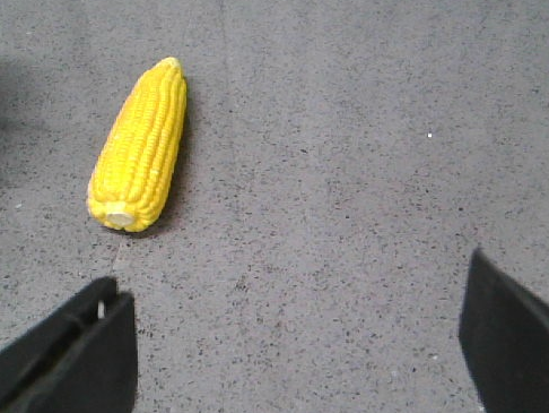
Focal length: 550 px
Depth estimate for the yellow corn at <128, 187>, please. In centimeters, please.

roughly 35.5 cm

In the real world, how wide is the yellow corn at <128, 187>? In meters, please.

roughly 0.047 m

